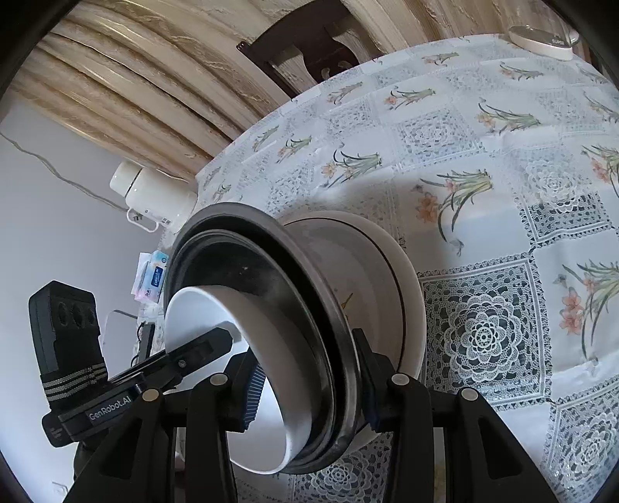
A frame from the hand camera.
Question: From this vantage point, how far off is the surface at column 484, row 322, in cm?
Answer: I'd estimate 12.5 cm.

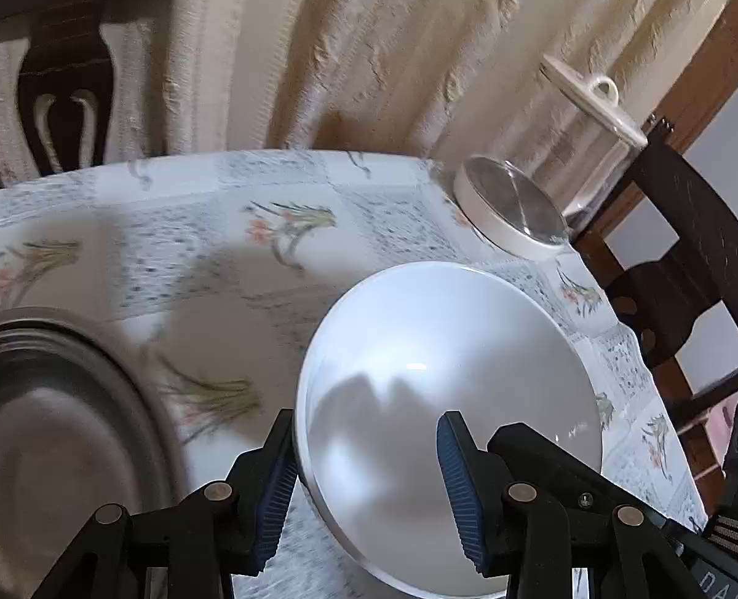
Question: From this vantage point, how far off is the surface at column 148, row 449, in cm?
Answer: I'd estimate 12.6 cm.

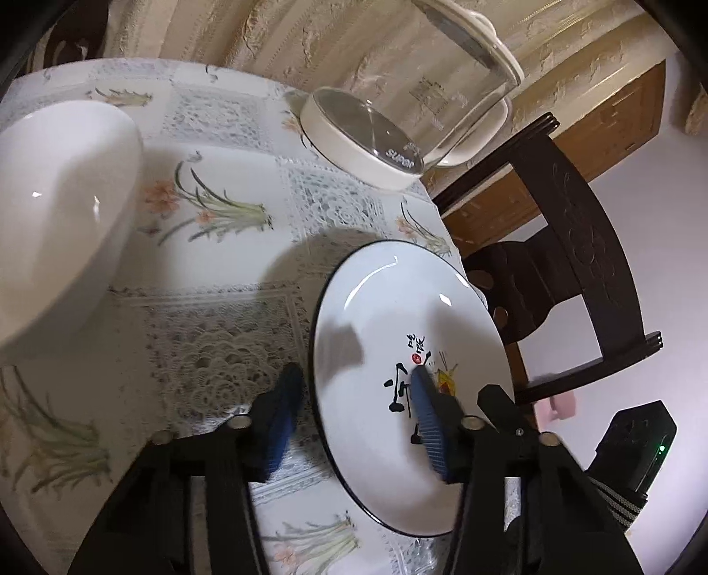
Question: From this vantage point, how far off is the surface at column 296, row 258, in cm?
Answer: I'd estimate 15.6 cm.

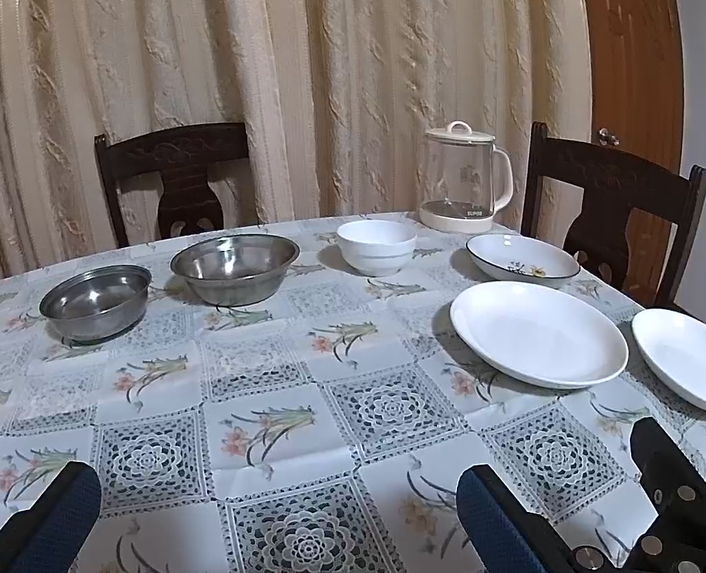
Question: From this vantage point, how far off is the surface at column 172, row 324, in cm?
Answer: I'd estimate 46.0 cm.

